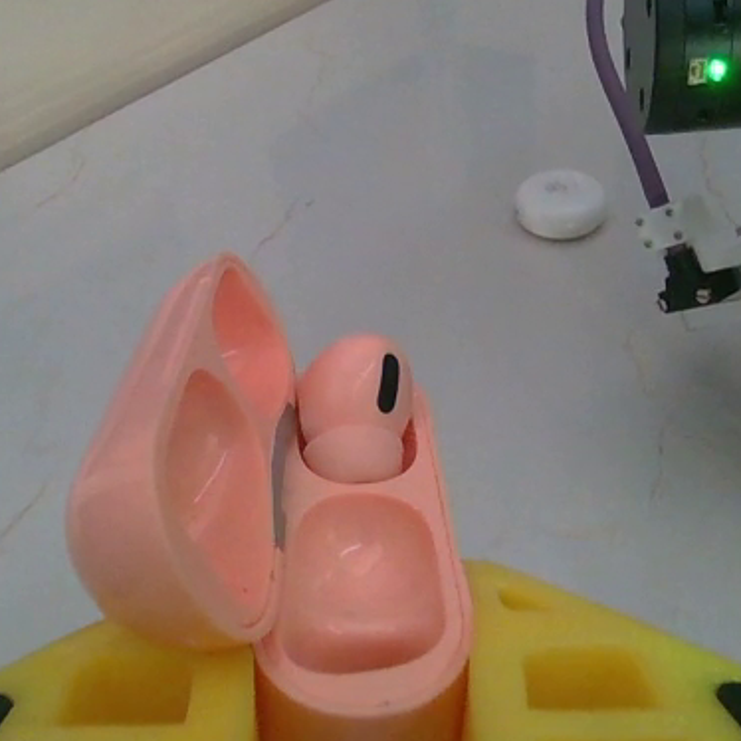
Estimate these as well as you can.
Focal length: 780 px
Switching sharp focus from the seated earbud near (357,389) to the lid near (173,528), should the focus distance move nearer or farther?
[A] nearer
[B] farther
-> A
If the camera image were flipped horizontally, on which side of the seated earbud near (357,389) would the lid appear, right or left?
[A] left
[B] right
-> B
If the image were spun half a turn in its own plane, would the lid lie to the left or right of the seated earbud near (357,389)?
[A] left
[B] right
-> B
